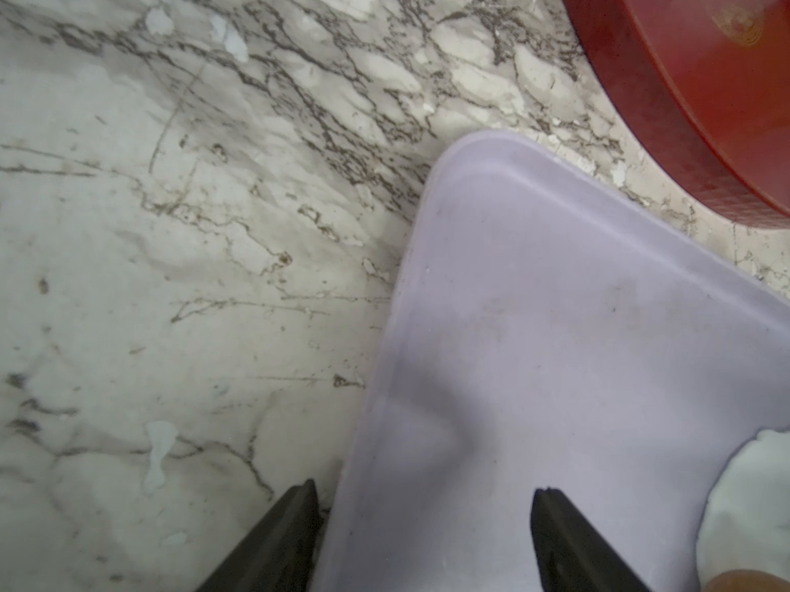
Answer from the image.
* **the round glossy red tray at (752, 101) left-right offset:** 19.9 centimeters right.
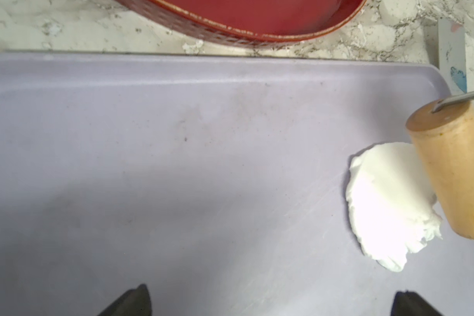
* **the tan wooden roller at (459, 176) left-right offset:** 11.9 centimeters right.
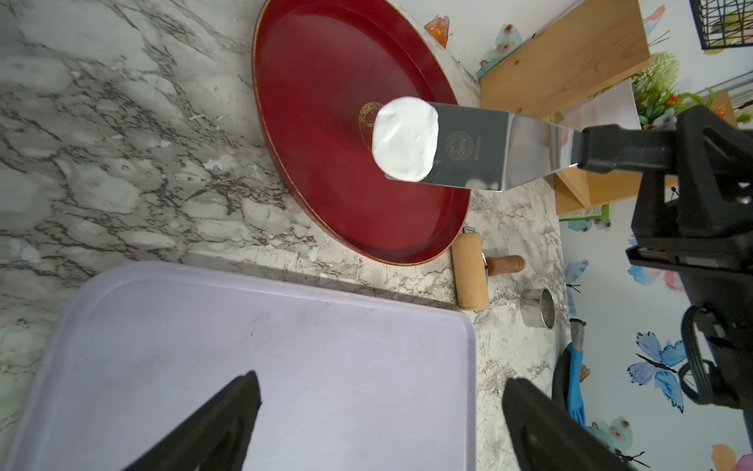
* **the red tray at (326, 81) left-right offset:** 5.5 centimeters left.
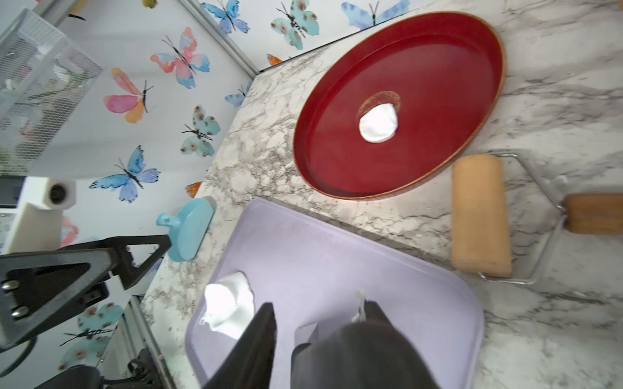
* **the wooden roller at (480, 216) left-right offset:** 13.6 centimeters right.
